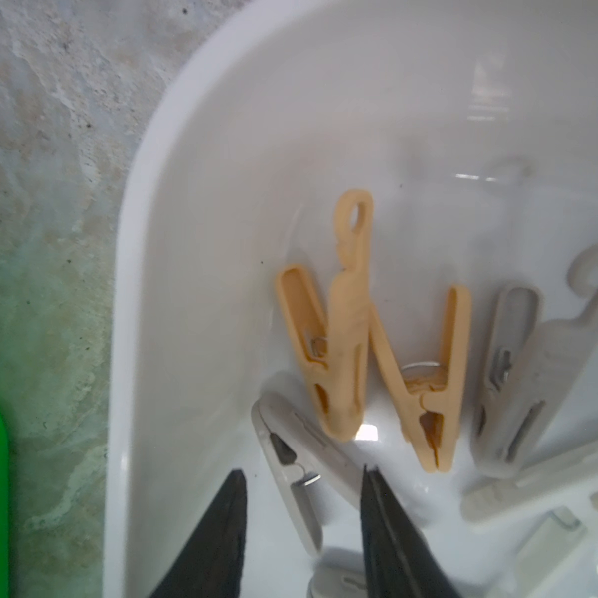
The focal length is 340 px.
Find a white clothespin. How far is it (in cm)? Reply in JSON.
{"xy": [586, 484], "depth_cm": 11.0}
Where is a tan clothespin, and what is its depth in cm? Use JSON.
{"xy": [426, 397], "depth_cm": 10.9}
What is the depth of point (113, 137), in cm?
13.0
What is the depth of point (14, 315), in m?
0.149
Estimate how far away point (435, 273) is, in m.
0.113
